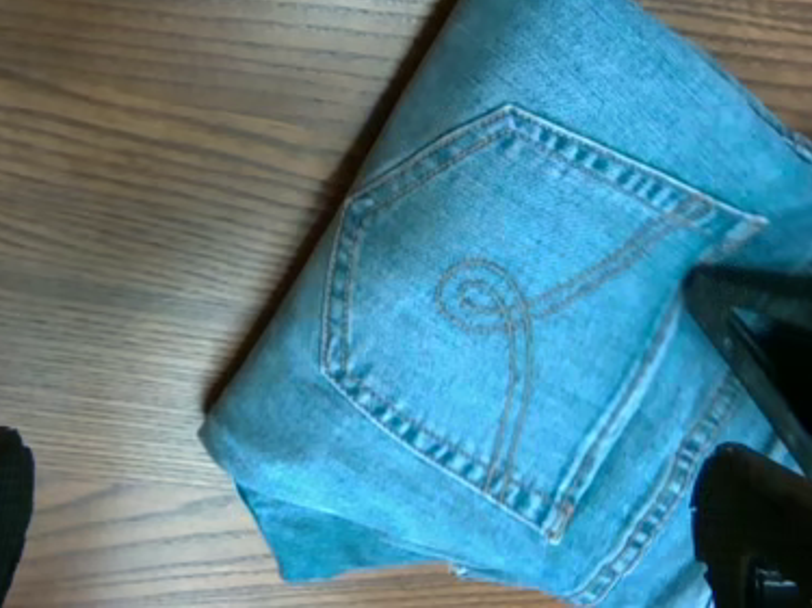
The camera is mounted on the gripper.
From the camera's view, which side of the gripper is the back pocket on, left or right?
right
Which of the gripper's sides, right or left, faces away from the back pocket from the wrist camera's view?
left
